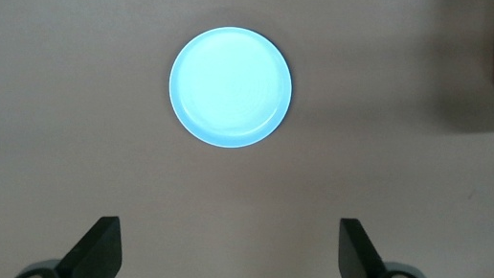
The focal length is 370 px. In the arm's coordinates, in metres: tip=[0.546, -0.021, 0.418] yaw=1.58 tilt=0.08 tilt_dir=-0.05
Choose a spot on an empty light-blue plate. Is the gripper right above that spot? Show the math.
Empty light-blue plate: at (232, 87)
Where the gripper would land: (247, 92)
Error right in the image ≈ -0.025 m
Error up in the image ≈ 0.008 m
Image right, in the arm's axes = (cos(yaw), sin(yaw)) = (cos(1.58), sin(1.58)) = (-0.009, 1.000)
Image up, in the arm's axes = (-sin(yaw), cos(yaw)) = (-1.000, -0.009)
Move = error right · image right + error up · image up = -0.025 · (-0.009, 1.000) + 0.008 · (-1.000, -0.009) = (-0.008, -0.025) m
Goal = tip + move = (0.546, -0.021) + (-0.008, -0.025) = (0.538, -0.046) m
Distance to move = √((-0.008)² + (-0.025)²) = 0.026 m
Lined up (within 0.02 m)? 0.026 ≥ 0.02, so no
